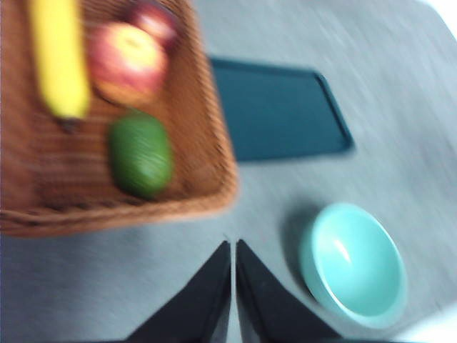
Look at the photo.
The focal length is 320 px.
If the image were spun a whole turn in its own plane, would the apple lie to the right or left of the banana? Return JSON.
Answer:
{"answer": "right"}
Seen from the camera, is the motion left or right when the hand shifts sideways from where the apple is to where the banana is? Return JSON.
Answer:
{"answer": "left"}
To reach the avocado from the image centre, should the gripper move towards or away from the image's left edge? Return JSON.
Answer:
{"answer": "towards"}
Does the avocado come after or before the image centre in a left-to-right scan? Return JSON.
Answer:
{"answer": "before"}
